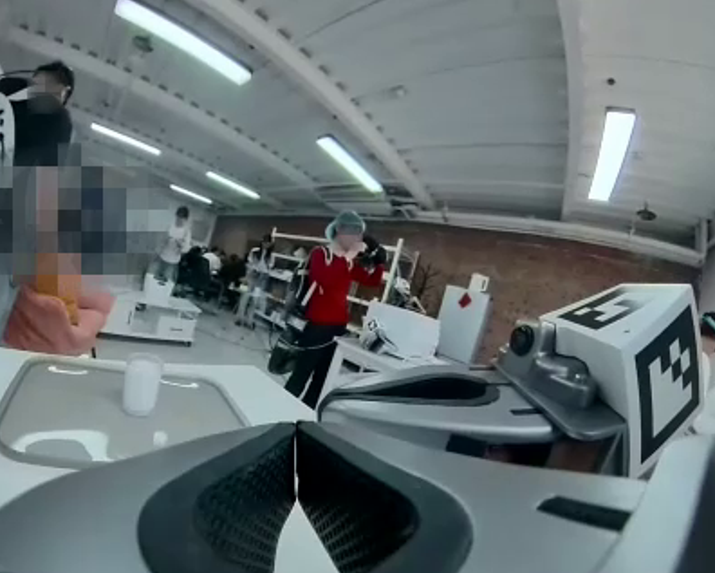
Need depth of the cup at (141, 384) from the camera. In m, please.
0.31 m.
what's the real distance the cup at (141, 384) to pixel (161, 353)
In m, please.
2.36 m.
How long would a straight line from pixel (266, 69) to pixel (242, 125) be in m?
1.31 m.
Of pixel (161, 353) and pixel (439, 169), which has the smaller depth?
Pixel (161, 353).
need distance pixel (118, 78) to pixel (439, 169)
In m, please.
4.19 m.
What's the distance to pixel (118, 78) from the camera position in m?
1.93 m.
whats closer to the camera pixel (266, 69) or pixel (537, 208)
Pixel (266, 69).
